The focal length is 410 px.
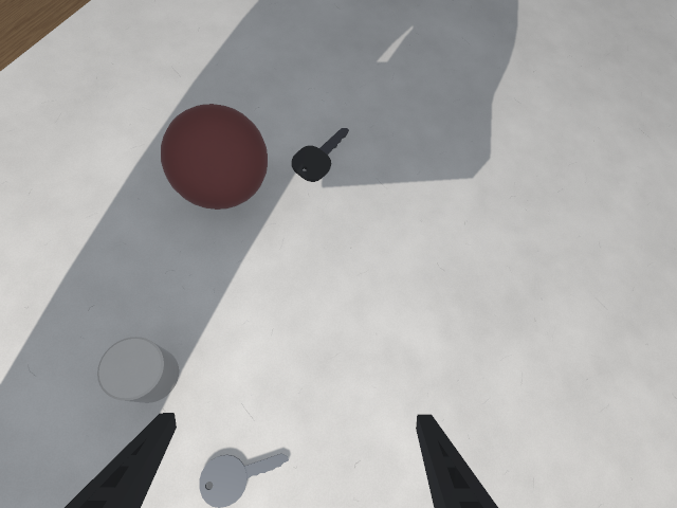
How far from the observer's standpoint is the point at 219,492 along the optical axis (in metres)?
0.220

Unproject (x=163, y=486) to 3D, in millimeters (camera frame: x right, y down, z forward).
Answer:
(-94, 125, 220)

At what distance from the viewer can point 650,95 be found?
15.49 inches

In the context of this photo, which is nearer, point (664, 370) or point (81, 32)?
point (664, 370)

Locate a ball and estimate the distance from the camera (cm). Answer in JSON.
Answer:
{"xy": [214, 157], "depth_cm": 23.0}

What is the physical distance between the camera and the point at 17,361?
0.232 m

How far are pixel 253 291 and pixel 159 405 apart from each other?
0.277 feet

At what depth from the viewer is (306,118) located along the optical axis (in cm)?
32.4

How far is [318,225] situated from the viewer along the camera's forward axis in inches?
11.45

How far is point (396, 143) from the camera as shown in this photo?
1.075 feet

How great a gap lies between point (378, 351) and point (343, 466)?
0.227 feet

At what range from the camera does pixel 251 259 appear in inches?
10.79

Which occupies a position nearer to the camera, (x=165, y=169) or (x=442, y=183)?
(x=165, y=169)

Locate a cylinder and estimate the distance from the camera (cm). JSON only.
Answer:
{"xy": [138, 370], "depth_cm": 20.3}

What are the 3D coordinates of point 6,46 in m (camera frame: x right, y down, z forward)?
(-0.951, -0.596, 1.176)

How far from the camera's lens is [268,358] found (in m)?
0.253

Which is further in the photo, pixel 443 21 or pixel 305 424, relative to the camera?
pixel 443 21

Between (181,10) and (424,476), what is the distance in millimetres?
397

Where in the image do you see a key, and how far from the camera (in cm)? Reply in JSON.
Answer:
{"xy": [232, 477], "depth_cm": 22.4}

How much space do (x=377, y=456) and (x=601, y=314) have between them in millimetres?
193
